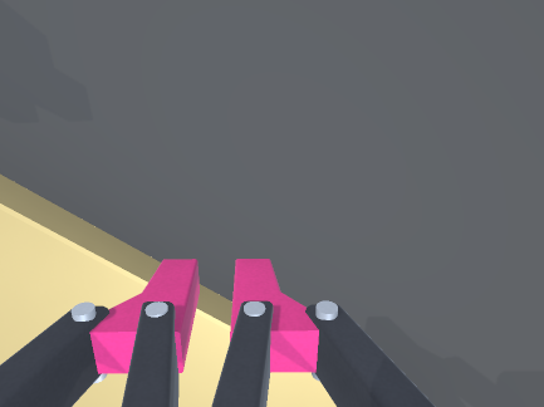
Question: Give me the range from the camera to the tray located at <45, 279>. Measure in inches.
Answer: 6.7in, roughly.

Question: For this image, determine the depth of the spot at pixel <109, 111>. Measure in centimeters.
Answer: That's 15.7cm.

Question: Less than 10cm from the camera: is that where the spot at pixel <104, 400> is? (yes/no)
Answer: no

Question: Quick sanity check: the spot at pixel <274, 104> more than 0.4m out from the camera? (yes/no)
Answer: no

